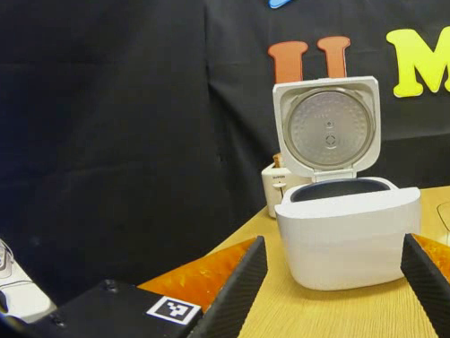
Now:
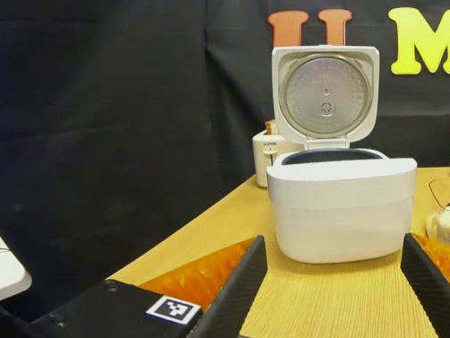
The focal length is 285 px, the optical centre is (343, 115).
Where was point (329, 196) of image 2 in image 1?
[336, 232]
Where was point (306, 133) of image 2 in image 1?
[312, 166]
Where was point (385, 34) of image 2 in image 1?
[384, 58]
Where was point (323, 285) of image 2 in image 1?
[337, 312]
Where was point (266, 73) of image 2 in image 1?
[269, 109]
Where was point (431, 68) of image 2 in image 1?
[433, 88]
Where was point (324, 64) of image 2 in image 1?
[325, 98]
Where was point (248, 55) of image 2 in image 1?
[251, 89]
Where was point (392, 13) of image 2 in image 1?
[389, 35]
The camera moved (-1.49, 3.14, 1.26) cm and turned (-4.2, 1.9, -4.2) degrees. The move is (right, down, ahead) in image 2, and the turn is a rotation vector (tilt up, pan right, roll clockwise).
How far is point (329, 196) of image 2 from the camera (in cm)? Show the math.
Same point in image 1: (336, 232)
Lens distortion: too large to triangulate
Depth by eye ≈ 35.6 cm
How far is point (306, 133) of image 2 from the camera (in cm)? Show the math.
Same point in image 1: (312, 166)
Lens distortion: too large to triangulate
Depth by eye ≈ 60.4 cm
